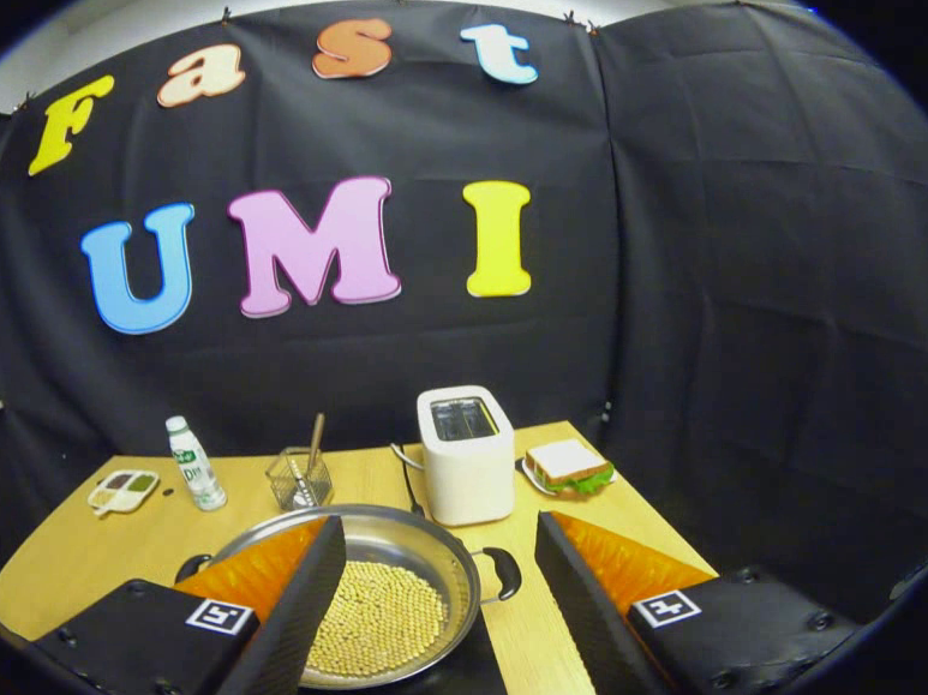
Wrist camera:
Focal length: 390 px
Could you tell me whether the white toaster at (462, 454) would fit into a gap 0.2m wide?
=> Yes.
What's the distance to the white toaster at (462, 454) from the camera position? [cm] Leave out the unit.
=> 48.4
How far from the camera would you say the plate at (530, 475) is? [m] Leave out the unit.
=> 0.614
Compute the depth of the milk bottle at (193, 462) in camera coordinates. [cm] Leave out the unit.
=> 55.4
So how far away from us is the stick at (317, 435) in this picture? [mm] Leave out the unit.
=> 641
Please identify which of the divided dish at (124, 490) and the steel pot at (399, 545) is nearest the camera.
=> steel pot
